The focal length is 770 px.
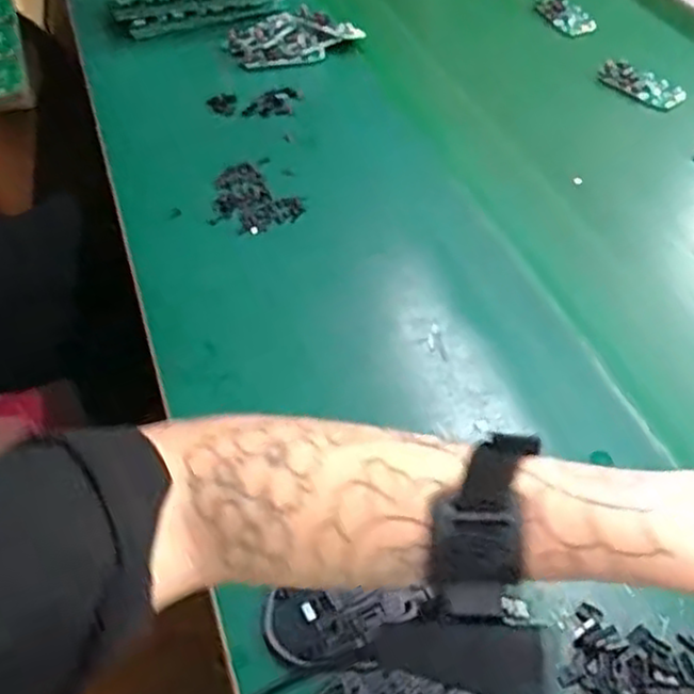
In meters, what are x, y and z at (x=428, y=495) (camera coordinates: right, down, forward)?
(0.032, 0.056, 0.290)

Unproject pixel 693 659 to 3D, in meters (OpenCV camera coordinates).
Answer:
(0.186, 0.167, 0.402)

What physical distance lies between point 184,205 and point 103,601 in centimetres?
51.2

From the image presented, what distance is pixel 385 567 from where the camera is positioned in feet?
0.976

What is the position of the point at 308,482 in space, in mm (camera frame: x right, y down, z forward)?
(-14, 51, 295)

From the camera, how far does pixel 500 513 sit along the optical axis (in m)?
0.284

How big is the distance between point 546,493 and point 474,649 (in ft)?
0.221

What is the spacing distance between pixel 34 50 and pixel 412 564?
116.9cm

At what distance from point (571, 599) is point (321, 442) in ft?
0.709

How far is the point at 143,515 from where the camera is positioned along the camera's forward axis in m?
0.278

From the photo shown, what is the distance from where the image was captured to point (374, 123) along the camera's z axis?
76.5cm

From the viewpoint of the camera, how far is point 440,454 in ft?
0.984

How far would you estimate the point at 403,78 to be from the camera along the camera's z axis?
78.6 centimetres

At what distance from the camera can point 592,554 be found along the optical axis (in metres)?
0.278

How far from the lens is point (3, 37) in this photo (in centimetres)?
89.2

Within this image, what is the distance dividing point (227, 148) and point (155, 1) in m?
0.294

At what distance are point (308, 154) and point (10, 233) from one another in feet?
1.240

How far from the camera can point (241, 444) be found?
1.005ft
